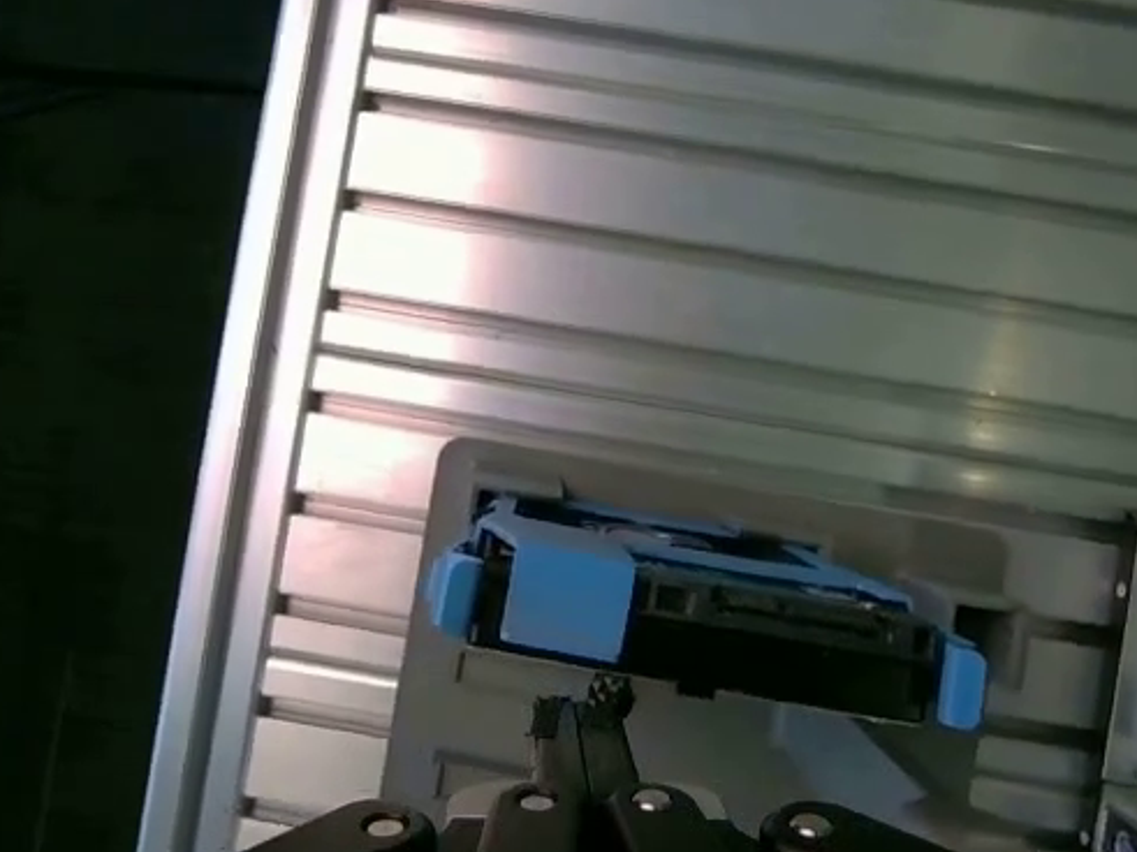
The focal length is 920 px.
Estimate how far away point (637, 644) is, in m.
0.197
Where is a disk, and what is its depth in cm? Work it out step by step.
Pixel: (705, 614)
Opposite edges: (438, 560), (986, 664)
Apparent size = √((986 - 438)² + (664 - 560)²) = 558 px
True size ≈ 11.4 cm
Depth = focal length × true size / apparent size = 920 × 11.4 / 558 = 18.8 cm
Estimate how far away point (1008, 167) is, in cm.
35.0
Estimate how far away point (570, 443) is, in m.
0.352
